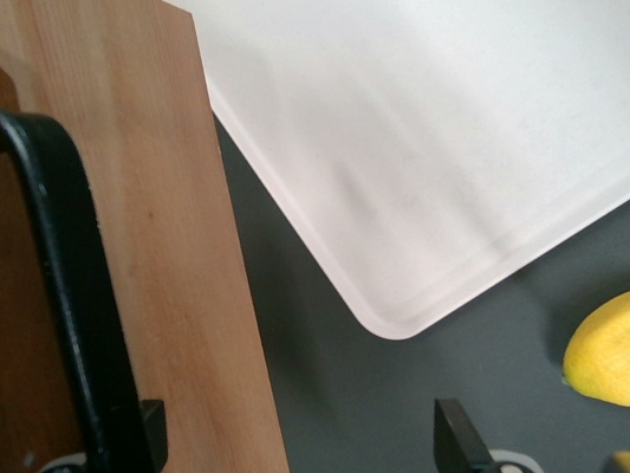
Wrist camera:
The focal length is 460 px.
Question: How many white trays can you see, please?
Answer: Just one.

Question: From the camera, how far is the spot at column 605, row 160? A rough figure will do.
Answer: 27 centimetres

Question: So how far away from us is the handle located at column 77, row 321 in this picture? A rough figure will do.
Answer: 10 centimetres

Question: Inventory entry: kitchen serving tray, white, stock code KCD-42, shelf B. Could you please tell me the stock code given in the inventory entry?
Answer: KCD-42

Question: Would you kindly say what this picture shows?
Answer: It shows a close view of a dark grey surface with a white tray, part of a yellow fruit-like object, and a wooden piece with a black handle.

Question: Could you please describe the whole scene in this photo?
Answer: A white tray-like item with a rounded corner lies on a dark grey surface, with a yellow, lemon-like object partly in view at the right edge. On the left is a wooden object with a black handle in front of it. Dark gripper parts show along the bottom edge.

